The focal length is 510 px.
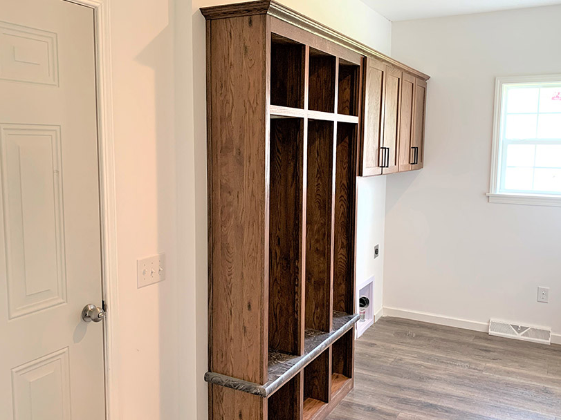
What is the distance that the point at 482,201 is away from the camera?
14.3 ft

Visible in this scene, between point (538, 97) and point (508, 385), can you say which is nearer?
point (508, 385)

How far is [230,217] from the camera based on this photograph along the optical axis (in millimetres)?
2300

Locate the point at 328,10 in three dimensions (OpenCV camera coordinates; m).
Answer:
(0.33, -1.34, 3.41)

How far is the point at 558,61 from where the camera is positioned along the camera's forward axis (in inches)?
157

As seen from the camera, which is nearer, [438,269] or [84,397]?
[84,397]

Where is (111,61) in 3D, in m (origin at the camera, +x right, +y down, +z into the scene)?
(-0.64, -0.56, 1.93)

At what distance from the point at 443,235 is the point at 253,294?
2773 millimetres

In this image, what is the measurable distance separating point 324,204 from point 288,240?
410 mm

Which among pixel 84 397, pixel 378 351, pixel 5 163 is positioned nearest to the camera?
pixel 5 163

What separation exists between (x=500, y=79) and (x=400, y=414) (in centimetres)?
279

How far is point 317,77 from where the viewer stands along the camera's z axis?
286 centimetres

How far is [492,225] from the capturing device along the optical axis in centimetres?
434

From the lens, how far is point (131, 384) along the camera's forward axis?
213 cm

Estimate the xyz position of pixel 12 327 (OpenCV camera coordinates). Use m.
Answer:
(-0.88, 0.39, 1.66)

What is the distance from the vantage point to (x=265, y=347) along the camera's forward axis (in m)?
2.30

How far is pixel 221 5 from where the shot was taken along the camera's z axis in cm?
229

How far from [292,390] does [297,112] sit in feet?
4.83

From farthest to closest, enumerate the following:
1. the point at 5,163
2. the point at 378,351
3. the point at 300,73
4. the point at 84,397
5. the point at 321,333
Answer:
the point at 378,351
the point at 321,333
the point at 300,73
the point at 84,397
the point at 5,163

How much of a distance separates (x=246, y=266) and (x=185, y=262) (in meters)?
0.29

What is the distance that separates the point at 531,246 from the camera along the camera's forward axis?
13.8 feet

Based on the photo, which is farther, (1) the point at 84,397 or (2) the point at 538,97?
(2) the point at 538,97

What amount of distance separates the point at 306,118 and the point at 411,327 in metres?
2.75
